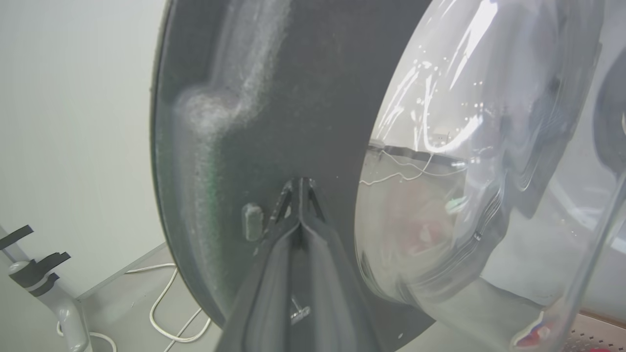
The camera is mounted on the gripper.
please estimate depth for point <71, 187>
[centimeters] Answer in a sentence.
Along the camera's viewing axis, point <71, 187> is 54.3cm out.
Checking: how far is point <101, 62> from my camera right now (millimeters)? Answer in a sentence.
Measured from the camera, point <101, 62> is 513mm away.
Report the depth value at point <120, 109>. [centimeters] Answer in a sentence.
From where the picture was taken, point <120, 109> is about 57.9cm away.
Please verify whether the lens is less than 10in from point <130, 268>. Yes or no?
No.
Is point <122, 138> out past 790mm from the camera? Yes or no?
No.
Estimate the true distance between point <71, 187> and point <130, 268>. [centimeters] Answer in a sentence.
In the real scene, point <71, 187> and point <130, 268> are separated by 34.1cm, point to point.
